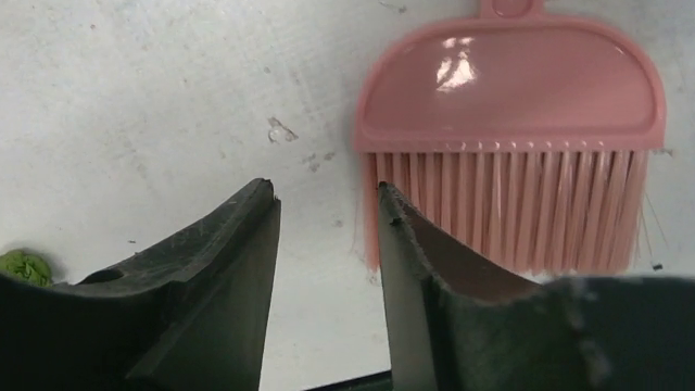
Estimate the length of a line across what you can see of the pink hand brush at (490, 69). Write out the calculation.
True size ≈ 10.9 cm
Edge pixels: (375, 66), (657, 75)
Apparent size = √((657 − 375)² + (75 − 66)²) = 282 px
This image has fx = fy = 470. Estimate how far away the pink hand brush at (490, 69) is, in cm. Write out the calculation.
Distance = focal length × true size / apparent size = 470 × 10.9 / 282 = 18.2 cm
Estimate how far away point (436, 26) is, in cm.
18.3
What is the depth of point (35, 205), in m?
0.240
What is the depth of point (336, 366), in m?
0.258
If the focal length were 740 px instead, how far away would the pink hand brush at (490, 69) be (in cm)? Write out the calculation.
Distance = focal length × true size / apparent size = 740 × 10.9 / 282 = 28.6 cm
